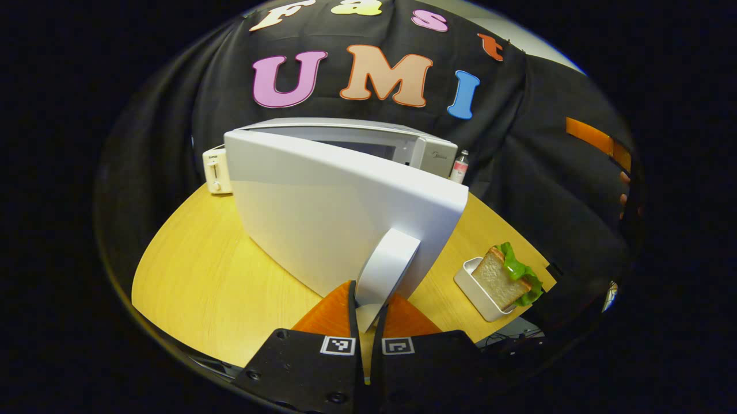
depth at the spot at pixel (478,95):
565 millimeters
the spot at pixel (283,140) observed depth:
138 millimeters
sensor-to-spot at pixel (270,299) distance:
223 millimeters
